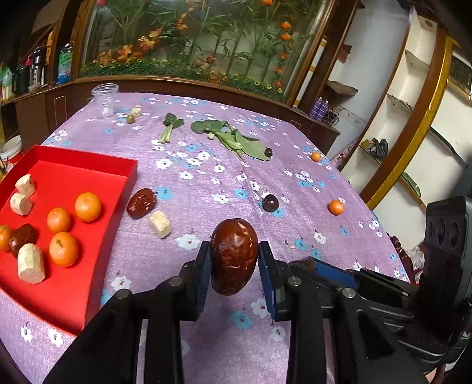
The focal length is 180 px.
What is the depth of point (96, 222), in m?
0.172
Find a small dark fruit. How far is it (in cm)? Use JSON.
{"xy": [269, 203], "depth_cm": 28.4}
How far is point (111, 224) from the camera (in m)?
0.159
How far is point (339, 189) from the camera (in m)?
0.456
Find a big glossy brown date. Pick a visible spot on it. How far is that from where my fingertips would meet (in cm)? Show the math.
Where the fingertips would meet: pixel (235, 246), depth ≈ 13.1 cm
Big glossy brown date: pixel (233, 242), depth ≈ 10.5 cm
Ahead = object depth − fingertip depth = 10.5 − 13.1 = -2.6 cm
Right of the fingertips ≈ -0.1 cm
Down from the fingertips ≈ -0.9 cm
Distance = √(ahead² + right² + down²) = √((-2.6)² + (-0.1)² + (-0.9)²) = 2.8 cm
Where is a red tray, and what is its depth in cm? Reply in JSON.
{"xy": [96, 176], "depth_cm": 21.8}
